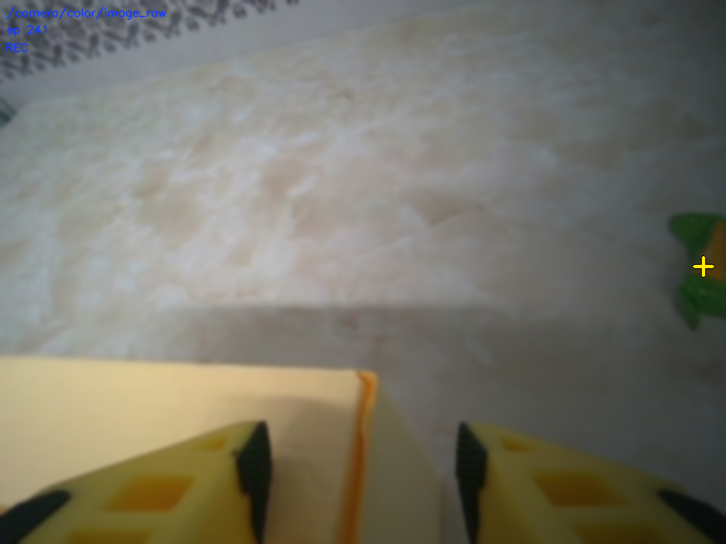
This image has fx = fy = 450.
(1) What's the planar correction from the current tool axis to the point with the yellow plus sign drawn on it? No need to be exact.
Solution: right: 0.13 m, up: 0.00 m
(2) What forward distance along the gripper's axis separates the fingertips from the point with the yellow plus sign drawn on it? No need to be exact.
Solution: 0.09 m
